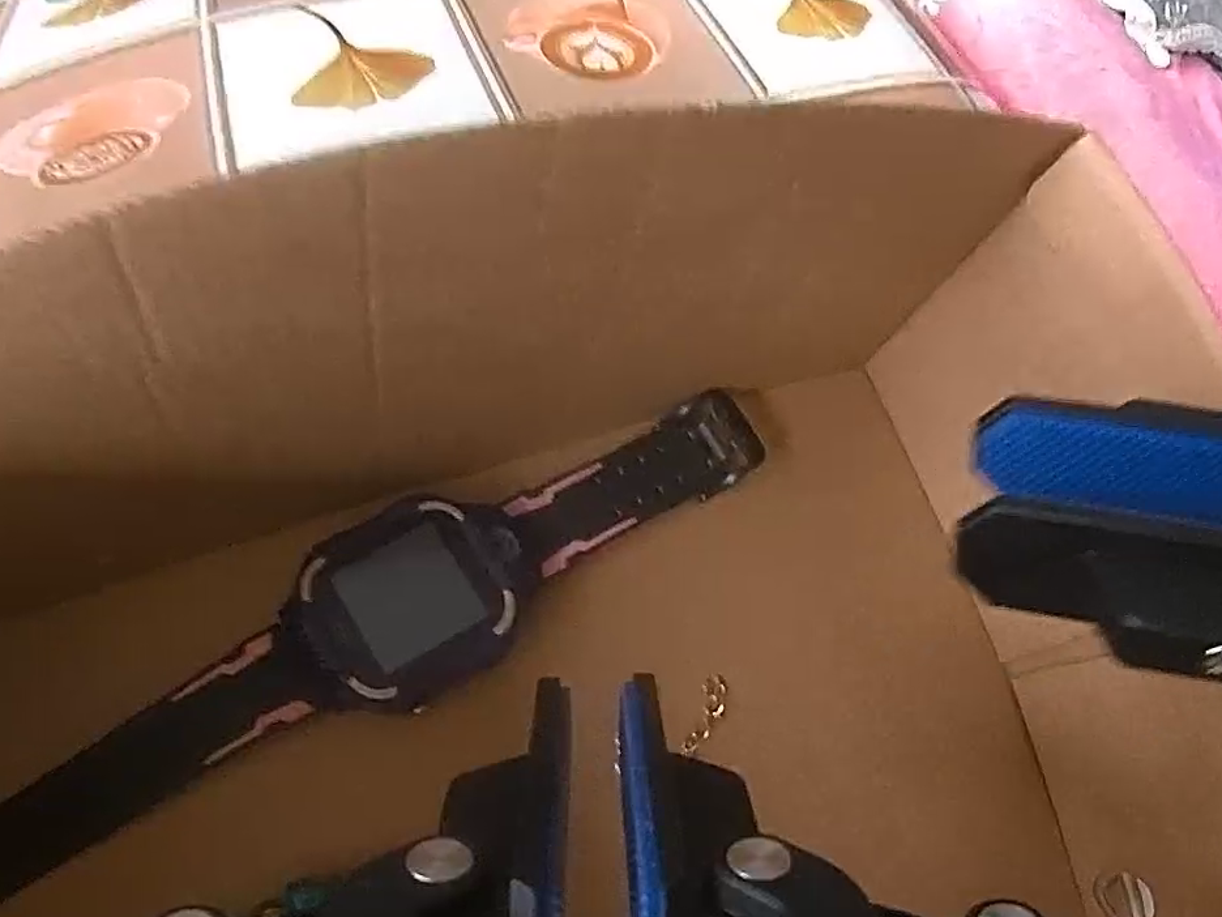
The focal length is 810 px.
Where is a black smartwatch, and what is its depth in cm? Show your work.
Position in the image: (418, 598)
Endpoints: (301, 565), (385, 713)
Size in pixels = √((385 - 301)² + (713 - 565)²) = 170 px
Real size ≈ 3.7 cm
Depth = focal length × real size / size in pixels = 810 × 3.7 / 170 = 17.6 cm
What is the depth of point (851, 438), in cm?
22.3
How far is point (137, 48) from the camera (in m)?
0.231
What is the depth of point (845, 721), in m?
0.195
